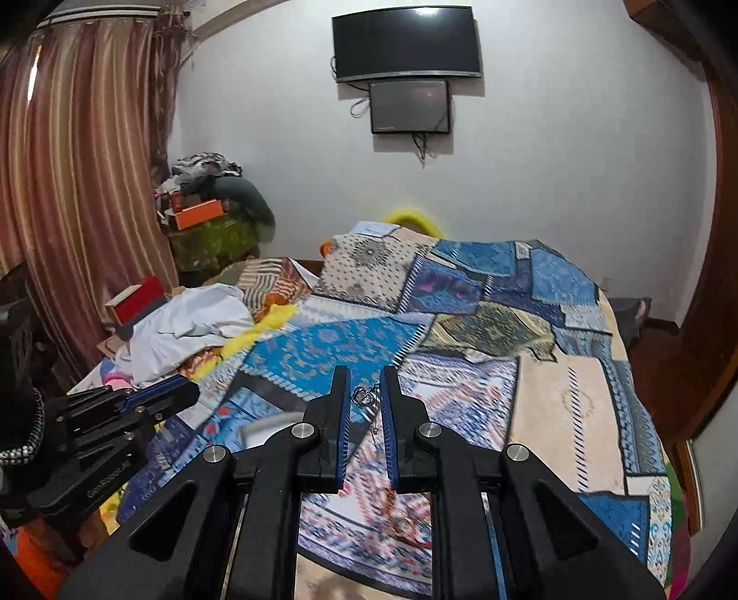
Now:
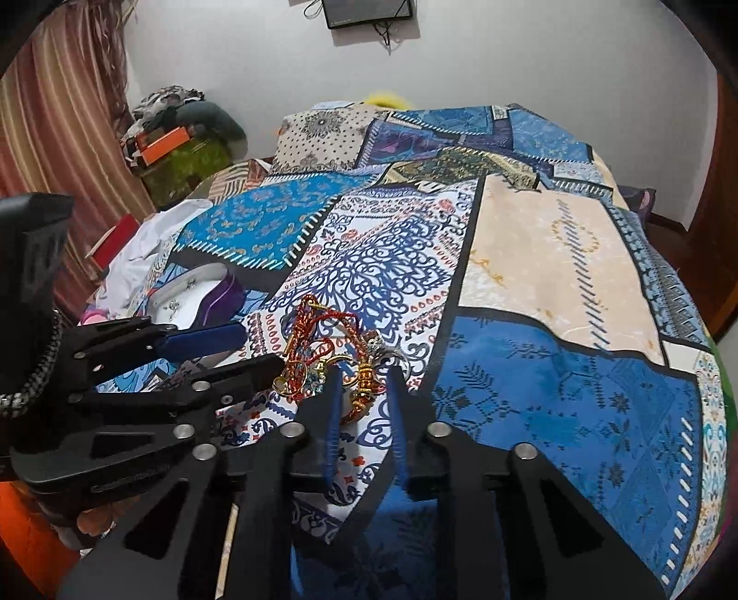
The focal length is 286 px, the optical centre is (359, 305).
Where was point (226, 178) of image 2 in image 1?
[258, 269]
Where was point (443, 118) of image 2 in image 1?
[474, 256]
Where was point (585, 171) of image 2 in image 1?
[590, 315]
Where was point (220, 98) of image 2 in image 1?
[256, 177]
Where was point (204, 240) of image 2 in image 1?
[280, 375]
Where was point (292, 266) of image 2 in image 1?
[370, 421]
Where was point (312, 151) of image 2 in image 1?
[359, 281]
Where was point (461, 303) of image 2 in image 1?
hidden
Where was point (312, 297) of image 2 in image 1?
hidden
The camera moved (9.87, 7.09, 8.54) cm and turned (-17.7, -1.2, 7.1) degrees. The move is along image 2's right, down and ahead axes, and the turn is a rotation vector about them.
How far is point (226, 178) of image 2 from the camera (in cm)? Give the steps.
Match in image 1: (258, 269)
Lens distortion: too large to triangulate
Depth: about 98.6 cm
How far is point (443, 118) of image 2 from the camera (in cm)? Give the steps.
Match in image 1: (474, 256)
Lens distortion: too large to triangulate
Depth: about 60.0 cm
